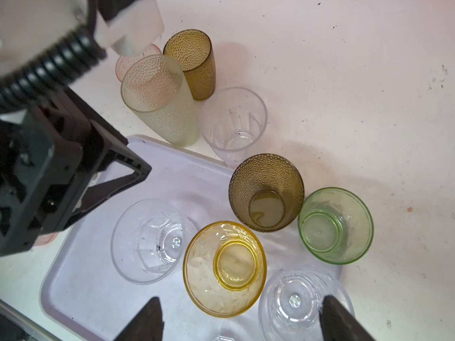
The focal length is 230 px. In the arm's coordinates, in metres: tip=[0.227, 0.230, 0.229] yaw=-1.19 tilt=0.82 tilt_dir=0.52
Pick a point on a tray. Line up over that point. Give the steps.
Tray: pixel (89, 299)
Going straight down, the gripper lands at: (254, 285)
Offset right in the image ≈ -0.239 m
Offset up in the image ≈ -0.024 m
Image right, in the arm's axes = (cos(yaw), sin(yaw)) = (cos(-1.19), sin(-1.19)) = (0.372, -0.928)
Image up, in the arm's axes = (-sin(yaw), cos(yaw)) = (0.928, 0.372)
Move = offset right · image right + offset up · image up = -0.239 · (0.372, -0.928) + (-0.024) · (0.928, 0.372) = (-0.111, 0.213) m
Goal = tip + move = (0.227, 0.230) + (-0.111, 0.213) = (0.116, 0.443) m
Length of the move = √((-0.111)² + 0.213²) = 0.240 m
Lined up to begin with (within 0.02 m)? 0.240 ≥ 0.02, so no
